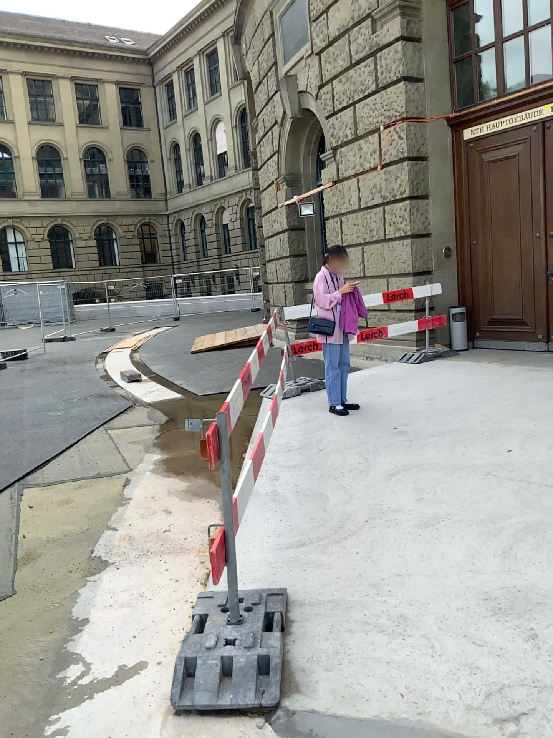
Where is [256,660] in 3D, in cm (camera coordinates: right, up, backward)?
(-8, -109, -229)

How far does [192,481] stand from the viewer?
4.88 metres

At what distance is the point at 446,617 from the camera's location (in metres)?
2.61

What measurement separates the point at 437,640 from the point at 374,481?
174cm

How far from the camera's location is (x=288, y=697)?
2.22 meters

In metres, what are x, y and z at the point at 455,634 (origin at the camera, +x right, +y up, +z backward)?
(0.72, -1.09, -2.49)

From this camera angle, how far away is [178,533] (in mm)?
3867

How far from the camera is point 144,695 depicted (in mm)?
2318

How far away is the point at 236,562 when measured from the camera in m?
3.11

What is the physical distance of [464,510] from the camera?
142 inches

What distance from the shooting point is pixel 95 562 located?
3500 mm

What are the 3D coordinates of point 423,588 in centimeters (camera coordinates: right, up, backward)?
(68, -103, -284)

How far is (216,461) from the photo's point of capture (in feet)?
8.03

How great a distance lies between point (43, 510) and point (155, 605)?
202 centimetres

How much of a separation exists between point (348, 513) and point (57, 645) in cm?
176
